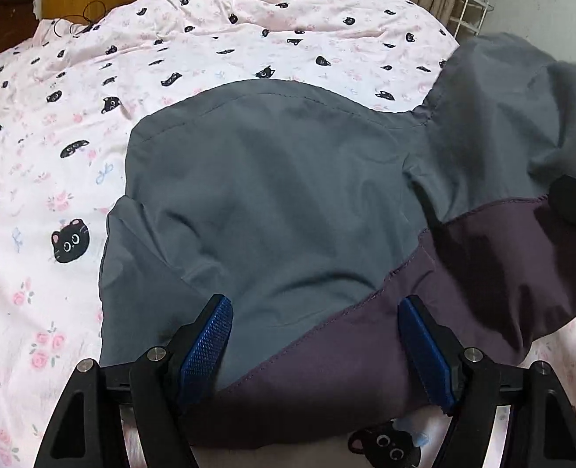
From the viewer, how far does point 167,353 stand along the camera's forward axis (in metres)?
0.07

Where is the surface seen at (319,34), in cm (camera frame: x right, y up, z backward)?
(6.3, 47.5, -51.2)

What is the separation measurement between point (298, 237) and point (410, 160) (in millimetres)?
85

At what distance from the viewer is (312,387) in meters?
0.09

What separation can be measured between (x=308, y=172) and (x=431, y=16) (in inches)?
34.28

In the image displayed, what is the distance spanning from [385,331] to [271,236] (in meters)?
0.07

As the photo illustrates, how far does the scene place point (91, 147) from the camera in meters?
0.19

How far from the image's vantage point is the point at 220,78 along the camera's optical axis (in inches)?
11.58

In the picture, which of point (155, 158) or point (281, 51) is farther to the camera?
point (281, 51)

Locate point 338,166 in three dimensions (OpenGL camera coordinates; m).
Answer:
(0.025, 0.035, -0.133)

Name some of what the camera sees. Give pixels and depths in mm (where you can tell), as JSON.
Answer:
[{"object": "grey-and-purple fabric jacket", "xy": [268, 196], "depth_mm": 125}, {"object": "pink cat-print bed", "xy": [40, 178]}]

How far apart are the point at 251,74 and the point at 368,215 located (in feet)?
0.92

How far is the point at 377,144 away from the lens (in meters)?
0.14

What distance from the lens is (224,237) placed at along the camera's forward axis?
12.4cm

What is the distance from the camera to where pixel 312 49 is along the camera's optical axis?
393 millimetres

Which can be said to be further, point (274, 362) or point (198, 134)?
point (198, 134)

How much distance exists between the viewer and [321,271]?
0.12 m

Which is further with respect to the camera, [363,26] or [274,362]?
[363,26]
